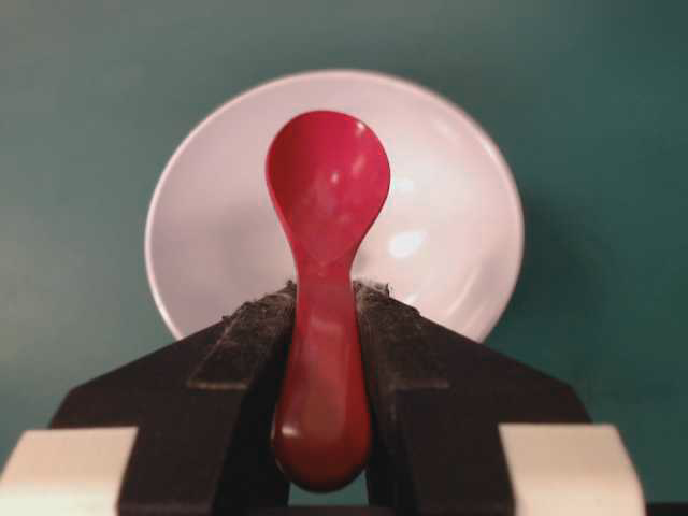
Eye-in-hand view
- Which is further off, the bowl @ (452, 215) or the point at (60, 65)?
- the point at (60, 65)
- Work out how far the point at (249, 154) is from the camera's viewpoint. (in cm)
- 33.3 centimetres
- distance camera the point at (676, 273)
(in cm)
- 34.4 centimetres
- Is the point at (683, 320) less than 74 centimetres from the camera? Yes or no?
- yes
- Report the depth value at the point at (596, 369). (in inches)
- 12.8 inches
